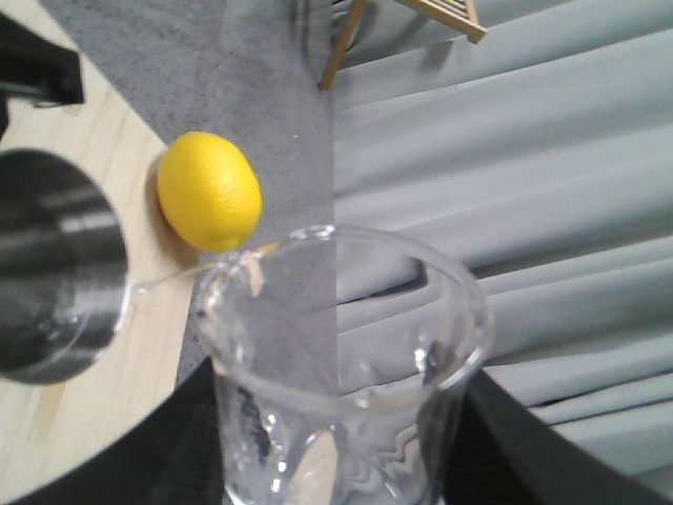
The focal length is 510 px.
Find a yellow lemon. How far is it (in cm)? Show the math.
Pixel: (206, 181)
Edge pixels: (180, 135), (235, 246)
Size in the image = √((235 - 180)² + (246 - 135)²) = 124 px
Real size ≈ 8.3 cm
Distance from the camera = focal length × real size / size in the image = 510 × 8.3 / 124 = 34.1 cm
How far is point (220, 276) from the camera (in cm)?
9.0
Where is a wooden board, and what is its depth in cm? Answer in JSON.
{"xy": [55, 426], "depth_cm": 24.6}
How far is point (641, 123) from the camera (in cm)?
71.5
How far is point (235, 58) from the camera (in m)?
0.58
